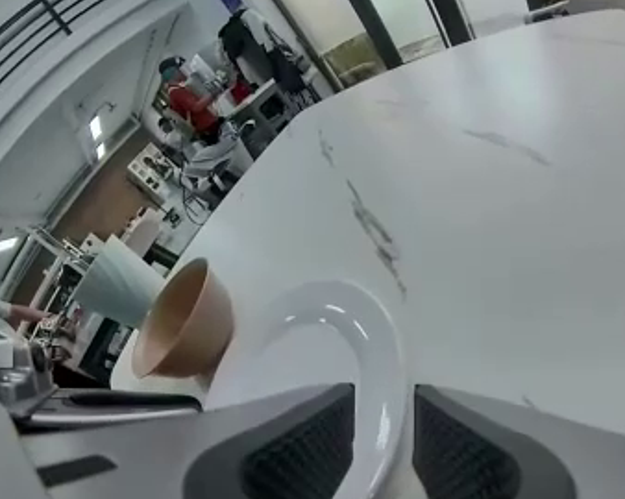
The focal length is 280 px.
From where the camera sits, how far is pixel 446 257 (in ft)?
0.492

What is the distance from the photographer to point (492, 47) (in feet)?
0.962

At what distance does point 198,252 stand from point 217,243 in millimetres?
64

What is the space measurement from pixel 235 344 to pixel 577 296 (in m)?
0.242

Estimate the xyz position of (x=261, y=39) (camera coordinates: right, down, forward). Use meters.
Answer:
(-0.667, -2.270, 2.717)

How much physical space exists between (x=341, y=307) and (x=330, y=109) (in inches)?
18.64

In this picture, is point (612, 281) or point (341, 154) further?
point (341, 154)

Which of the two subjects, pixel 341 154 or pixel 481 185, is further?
pixel 341 154

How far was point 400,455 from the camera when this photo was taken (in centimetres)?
10.5

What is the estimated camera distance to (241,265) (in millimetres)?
330

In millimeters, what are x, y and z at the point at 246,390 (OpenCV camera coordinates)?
(-51, 102, 197)

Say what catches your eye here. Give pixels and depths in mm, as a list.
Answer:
- plate [320,340]: 178 mm

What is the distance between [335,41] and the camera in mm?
2895

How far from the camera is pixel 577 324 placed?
81 millimetres

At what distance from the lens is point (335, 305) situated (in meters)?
0.184

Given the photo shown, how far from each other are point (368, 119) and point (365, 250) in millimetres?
252

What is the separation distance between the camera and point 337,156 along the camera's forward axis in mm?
349

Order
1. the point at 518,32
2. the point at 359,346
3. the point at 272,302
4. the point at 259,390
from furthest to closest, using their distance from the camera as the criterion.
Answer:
the point at 518,32 > the point at 272,302 > the point at 259,390 > the point at 359,346
